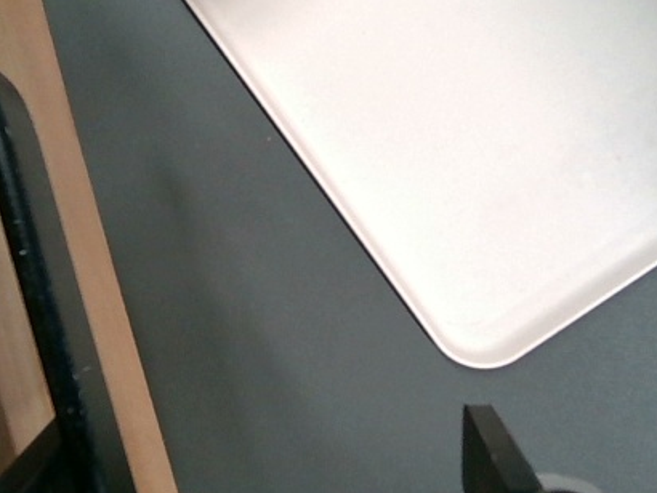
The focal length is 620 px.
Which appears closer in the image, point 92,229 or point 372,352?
point 92,229

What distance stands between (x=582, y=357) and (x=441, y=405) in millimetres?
92

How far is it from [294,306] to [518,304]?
140 mm

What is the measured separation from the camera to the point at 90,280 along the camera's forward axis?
9.20 inches

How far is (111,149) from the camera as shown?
39.7 centimetres

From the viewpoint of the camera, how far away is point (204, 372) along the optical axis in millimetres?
413

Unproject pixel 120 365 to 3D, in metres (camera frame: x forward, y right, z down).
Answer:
(0.239, -0.080, 0.046)

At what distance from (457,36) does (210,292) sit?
22.4 centimetres

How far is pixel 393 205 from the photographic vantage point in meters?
0.386

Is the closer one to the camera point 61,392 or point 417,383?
point 61,392

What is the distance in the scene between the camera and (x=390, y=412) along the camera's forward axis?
40.6 centimetres

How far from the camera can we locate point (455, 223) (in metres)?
0.384

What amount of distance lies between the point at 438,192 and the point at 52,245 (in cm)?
28.6

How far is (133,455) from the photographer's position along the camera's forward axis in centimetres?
22.4

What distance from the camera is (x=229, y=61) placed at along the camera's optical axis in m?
0.376

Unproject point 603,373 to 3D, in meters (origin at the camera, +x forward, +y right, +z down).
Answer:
(0.391, 0.170, 0.079)

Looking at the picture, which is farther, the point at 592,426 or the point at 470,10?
the point at 592,426

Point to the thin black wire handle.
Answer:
(20, 236)
